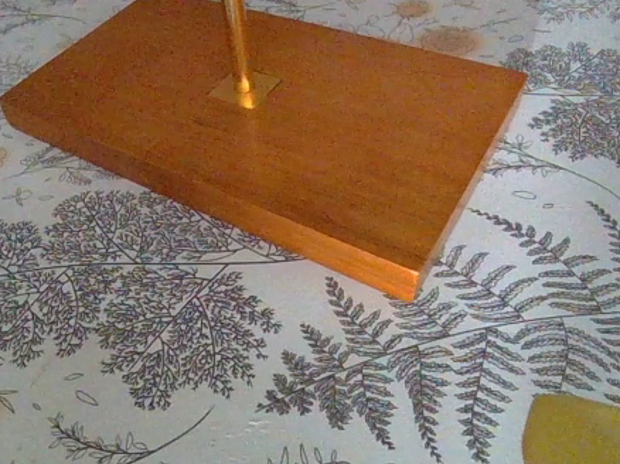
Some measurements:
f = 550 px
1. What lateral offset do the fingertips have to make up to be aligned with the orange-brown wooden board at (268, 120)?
right by 1.1 cm
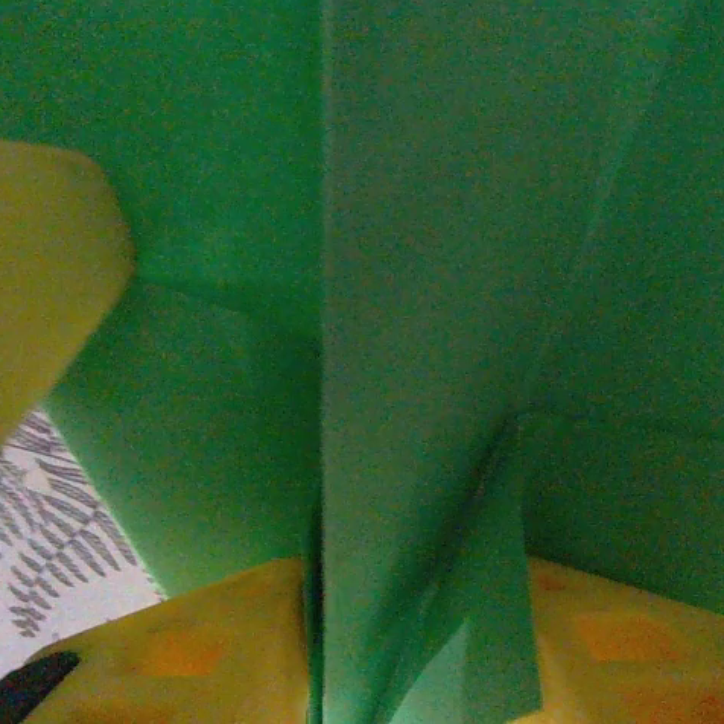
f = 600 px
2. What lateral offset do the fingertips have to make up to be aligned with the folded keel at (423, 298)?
right by 0.2 cm
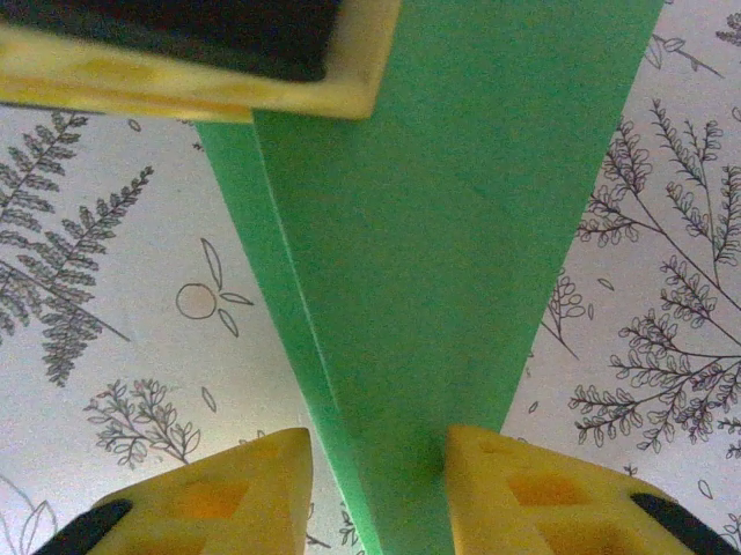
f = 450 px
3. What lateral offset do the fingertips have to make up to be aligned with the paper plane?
right by 1.4 cm
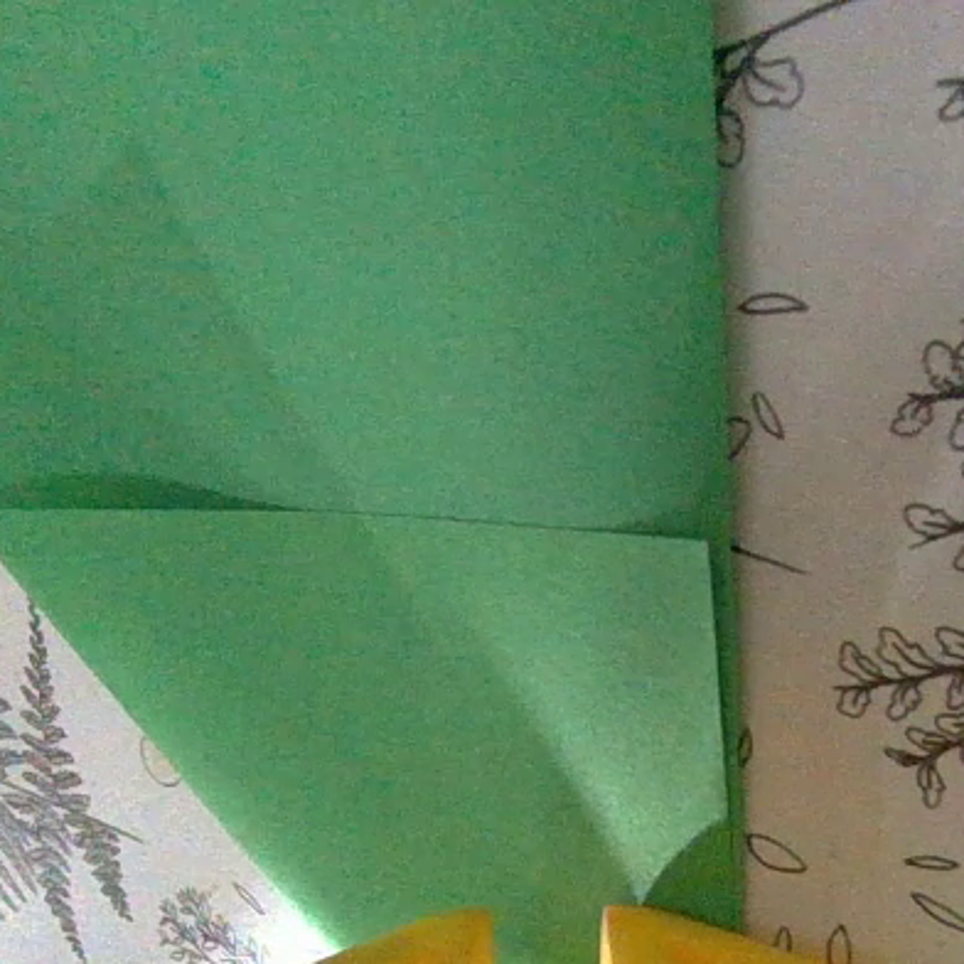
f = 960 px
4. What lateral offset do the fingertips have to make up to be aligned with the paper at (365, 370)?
left by 1.8 cm
